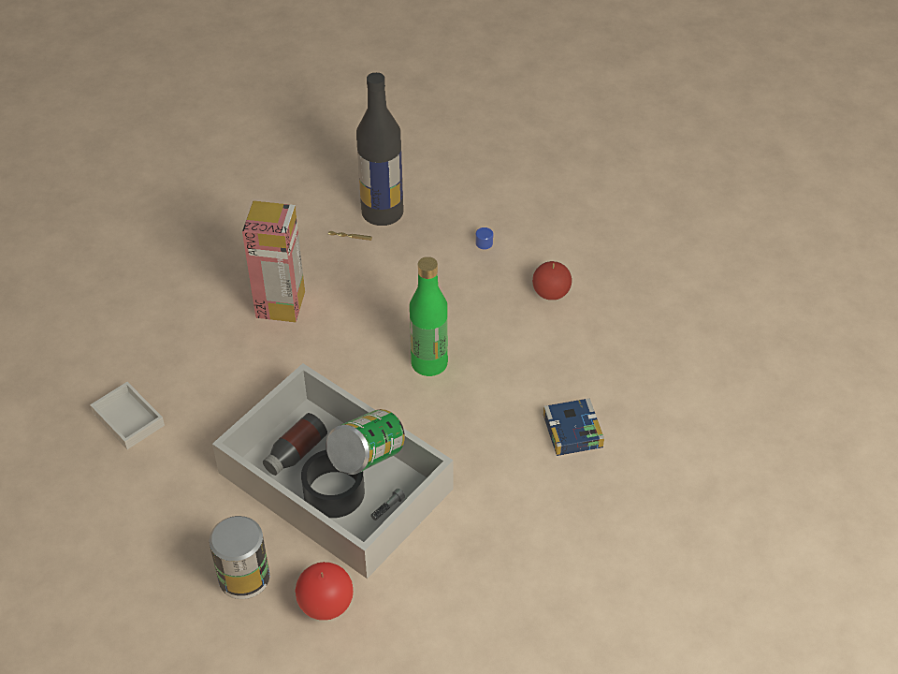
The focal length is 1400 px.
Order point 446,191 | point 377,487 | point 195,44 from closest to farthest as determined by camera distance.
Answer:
1. point 377,487
2. point 446,191
3. point 195,44

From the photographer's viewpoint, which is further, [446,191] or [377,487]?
[446,191]

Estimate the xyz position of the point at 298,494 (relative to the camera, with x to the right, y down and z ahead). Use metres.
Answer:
(-0.227, 0.238, 2.113)

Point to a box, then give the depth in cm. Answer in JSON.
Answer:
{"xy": [573, 427], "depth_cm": 216.7}

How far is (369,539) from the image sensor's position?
77.77 inches

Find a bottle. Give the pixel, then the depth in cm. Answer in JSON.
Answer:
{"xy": [428, 322], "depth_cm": 216.8}

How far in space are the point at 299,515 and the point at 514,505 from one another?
1.060 feet

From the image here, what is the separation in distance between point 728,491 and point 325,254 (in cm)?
81.4

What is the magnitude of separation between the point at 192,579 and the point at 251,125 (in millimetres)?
998

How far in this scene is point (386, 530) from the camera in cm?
199.2

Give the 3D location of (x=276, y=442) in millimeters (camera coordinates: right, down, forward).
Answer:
(-262, 160, 2127)

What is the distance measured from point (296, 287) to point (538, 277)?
403 millimetres

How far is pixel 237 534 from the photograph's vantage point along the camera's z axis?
1.94m

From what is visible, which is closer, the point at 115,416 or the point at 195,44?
the point at 115,416

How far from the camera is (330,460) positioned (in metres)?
2.04

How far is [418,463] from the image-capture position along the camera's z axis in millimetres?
2122

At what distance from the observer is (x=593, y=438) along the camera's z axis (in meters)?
2.15

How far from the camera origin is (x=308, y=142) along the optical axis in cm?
264.2

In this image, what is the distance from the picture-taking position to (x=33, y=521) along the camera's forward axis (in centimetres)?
208.5
